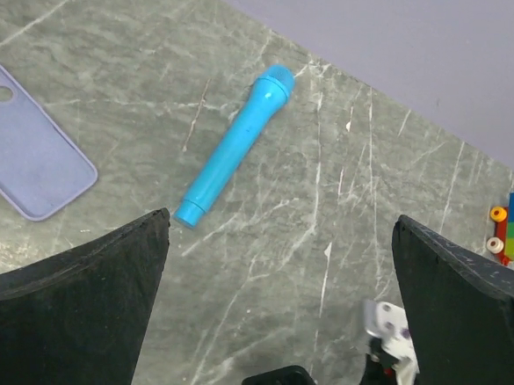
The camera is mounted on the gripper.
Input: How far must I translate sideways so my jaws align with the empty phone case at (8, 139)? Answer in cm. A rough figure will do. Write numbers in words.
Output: left twenty-seven centimetres
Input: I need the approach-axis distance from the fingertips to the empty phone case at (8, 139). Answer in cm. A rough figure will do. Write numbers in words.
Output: seventeen centimetres
